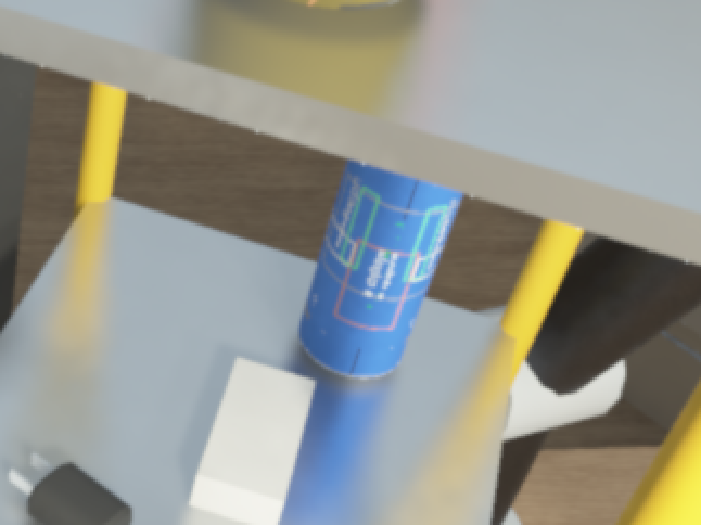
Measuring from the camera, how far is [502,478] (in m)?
0.841

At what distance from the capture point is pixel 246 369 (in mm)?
575

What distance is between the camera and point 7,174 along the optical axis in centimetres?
66.0

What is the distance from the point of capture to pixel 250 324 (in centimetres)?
63.1

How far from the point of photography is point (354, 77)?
28.1 cm

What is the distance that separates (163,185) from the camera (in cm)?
237.3
